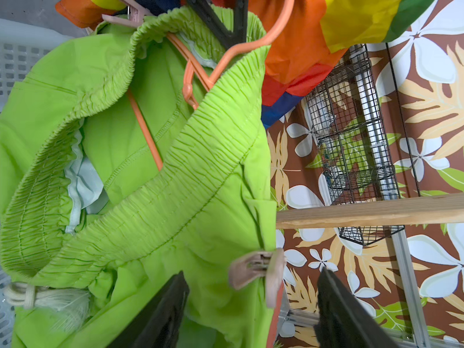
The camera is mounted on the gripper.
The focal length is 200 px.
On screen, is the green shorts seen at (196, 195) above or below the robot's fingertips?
above
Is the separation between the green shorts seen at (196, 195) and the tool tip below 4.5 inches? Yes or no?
yes
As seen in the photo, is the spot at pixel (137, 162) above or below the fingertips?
above
